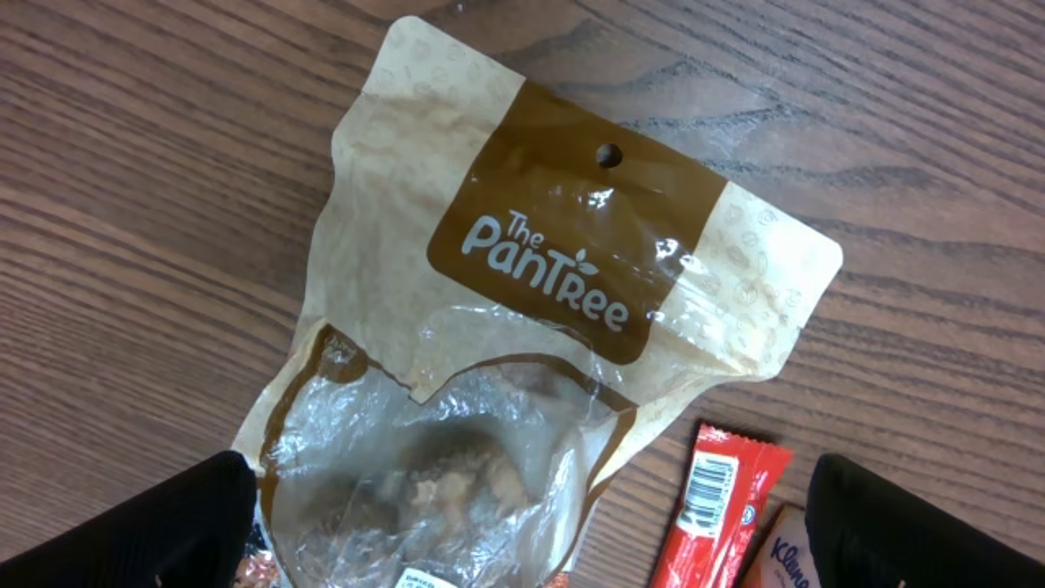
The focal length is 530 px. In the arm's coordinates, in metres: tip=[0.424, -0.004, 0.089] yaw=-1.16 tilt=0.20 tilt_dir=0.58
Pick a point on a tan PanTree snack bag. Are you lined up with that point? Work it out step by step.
Tan PanTree snack bag: at (557, 280)
Where the gripper would land: (528, 351)
Error right in the image: about 0.008 m
Error up in the image: about 0.021 m
Image right, in the arm's axes = (cos(yaw), sin(yaw)) = (cos(-1.16), sin(-1.16)) = (0.399, -0.917)
Image up, in the arm's axes = (-sin(yaw), cos(yaw)) = (0.917, 0.399)
Move = error right * image right + error up * image up = 0.008 * (0.399, -0.917) + 0.021 * (0.917, 0.399) = (0.022, 0.001) m
Goal = tip + move = (0.424, -0.004) + (0.022, 0.001) = (0.446, -0.003) m
Distance to move = sqrt(0.022^2 + 0.001^2) = 0.022 m
Lined up (within 0.02 m)? 0.022 >= 0.02, so no
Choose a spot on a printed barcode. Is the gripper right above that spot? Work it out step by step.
Printed barcode: at (712, 472)
Where the gripper would land: (528, 351)
Error right in the image: about 0.066 m
Error up in the image: about -0.053 m
Image right, in the arm's axes = (cos(yaw), sin(yaw)) = (cos(-1.16), sin(-1.16)) = (0.399, -0.917)
Image up, in the arm's axes = (-sin(yaw), cos(yaw)) = (0.917, 0.399)
Move = error right * image right + error up * image up = 0.066 * (0.399, -0.917) + (-0.053) * (0.917, 0.399) = (-0.022, -0.082) m
Goal = tip + move = (0.424, -0.004) + (-0.022, -0.082) = (0.402, -0.086) m
Distance to move = sqrt((-0.022)^2 + (-0.082)^2) = 0.085 m
Lined up (within 0.02 m)? 0.085 >= 0.02, so no
